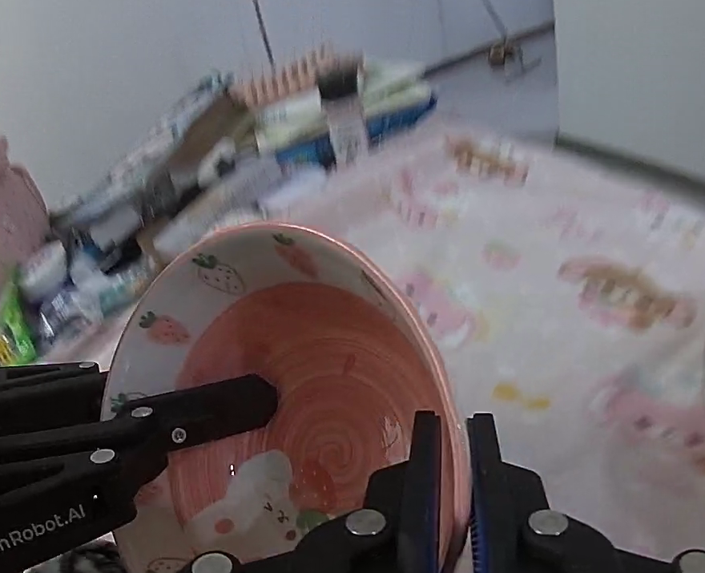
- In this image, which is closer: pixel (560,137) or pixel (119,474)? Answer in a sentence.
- It looks like pixel (119,474) is nearer.
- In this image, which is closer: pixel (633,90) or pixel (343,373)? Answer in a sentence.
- It looks like pixel (343,373) is nearer.
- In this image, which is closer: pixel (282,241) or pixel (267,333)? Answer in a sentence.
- It looks like pixel (282,241) is nearer.
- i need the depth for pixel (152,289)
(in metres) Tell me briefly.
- 0.143 m, roughly.
